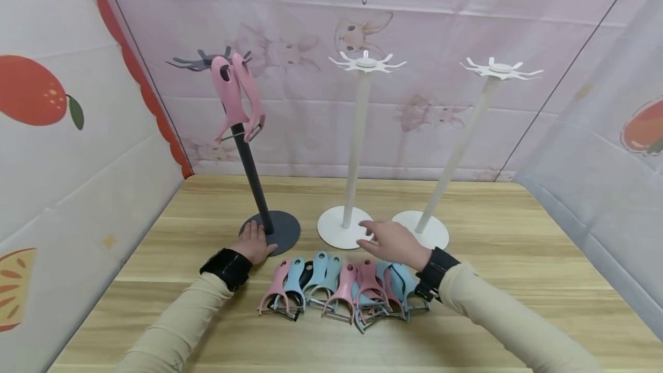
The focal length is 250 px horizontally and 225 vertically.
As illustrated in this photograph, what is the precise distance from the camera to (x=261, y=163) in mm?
706

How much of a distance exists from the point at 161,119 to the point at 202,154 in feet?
0.437

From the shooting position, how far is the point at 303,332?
0.426m

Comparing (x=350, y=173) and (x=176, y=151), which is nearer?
(x=350, y=173)

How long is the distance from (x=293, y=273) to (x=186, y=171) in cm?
47.1

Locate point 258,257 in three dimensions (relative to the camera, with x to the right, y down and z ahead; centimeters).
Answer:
(-14.5, 14.7, 46.7)

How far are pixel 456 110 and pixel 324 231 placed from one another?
0.474 metres

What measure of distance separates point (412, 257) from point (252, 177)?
1.008 feet

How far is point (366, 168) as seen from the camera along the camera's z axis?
735 millimetres

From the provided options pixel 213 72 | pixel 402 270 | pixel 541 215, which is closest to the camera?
pixel 213 72

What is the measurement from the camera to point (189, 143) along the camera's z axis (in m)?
0.662

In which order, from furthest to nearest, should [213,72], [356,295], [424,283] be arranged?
[356,295] > [424,283] > [213,72]

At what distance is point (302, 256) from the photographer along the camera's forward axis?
527 millimetres

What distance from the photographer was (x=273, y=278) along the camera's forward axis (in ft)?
1.563

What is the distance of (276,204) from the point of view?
0.642m

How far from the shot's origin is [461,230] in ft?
1.971

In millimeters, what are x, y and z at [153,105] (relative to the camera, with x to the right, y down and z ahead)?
(-417, -207, 569)

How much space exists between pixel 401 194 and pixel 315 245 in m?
0.317

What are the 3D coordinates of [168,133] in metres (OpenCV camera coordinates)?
(-0.420, -0.150, 0.624)

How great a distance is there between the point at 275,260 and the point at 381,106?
465 millimetres

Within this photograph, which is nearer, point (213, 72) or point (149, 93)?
point (213, 72)

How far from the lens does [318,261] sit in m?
0.518
